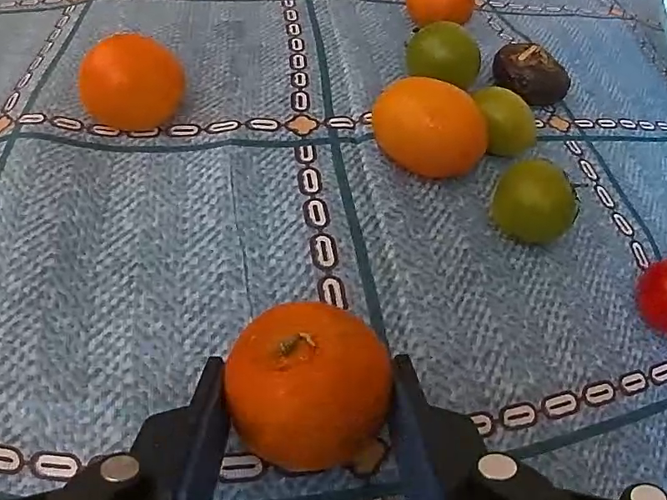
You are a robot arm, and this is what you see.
Prompt: Should a rope on the dark brown fruit at (524, 67) be pulled leftwards to centre it in the frame?
Response: yes

Prompt: Which way, left or right, should the robot turn its wrist to bring the dark brown fruit at (524, 67) to the middle of the picture?
Response: right

